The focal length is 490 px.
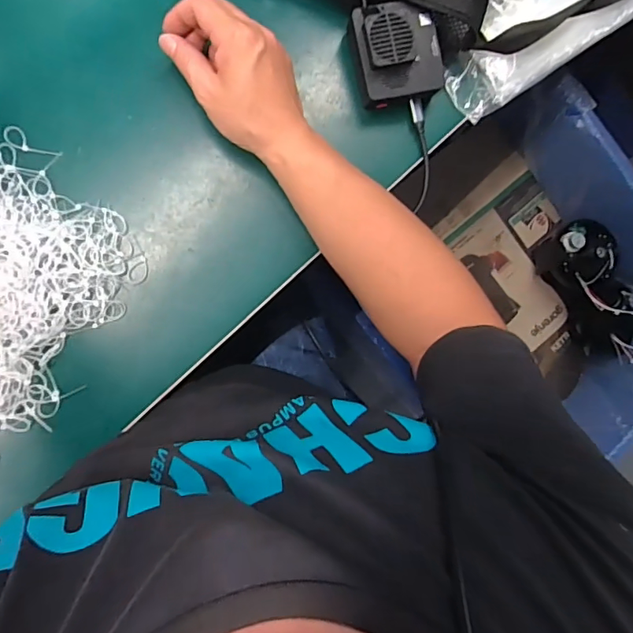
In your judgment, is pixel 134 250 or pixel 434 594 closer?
pixel 434 594

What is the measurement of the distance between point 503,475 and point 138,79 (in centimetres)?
42.2

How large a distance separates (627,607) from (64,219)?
0.437 m

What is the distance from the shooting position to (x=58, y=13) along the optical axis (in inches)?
16.46

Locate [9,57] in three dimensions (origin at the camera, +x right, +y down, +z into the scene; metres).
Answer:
(-0.251, -0.215, 0.412)

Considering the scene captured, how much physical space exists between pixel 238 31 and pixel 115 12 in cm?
15.0

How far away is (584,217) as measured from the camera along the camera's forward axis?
772 millimetres

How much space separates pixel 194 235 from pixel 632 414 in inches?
26.18

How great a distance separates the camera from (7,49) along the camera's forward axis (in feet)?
1.348

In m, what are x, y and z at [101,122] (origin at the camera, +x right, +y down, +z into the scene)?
(-0.180, -0.166, 0.420)

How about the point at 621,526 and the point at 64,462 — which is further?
the point at 64,462

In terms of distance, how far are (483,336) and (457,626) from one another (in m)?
0.226

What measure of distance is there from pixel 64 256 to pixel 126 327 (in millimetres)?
74

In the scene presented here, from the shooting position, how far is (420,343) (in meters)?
0.401

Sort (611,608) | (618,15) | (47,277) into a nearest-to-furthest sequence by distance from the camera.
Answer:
1. (611,608)
2. (47,277)
3. (618,15)

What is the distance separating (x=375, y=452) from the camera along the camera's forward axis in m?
0.278

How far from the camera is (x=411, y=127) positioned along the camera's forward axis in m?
0.446

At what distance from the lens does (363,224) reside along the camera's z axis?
0.391 metres

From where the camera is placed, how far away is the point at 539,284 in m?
0.818

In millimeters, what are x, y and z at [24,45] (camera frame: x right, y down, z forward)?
(-241, -227, 414)

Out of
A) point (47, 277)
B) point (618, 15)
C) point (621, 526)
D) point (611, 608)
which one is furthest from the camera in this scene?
point (618, 15)

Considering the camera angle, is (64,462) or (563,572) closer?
(563,572)

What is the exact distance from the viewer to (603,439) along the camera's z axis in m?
0.694
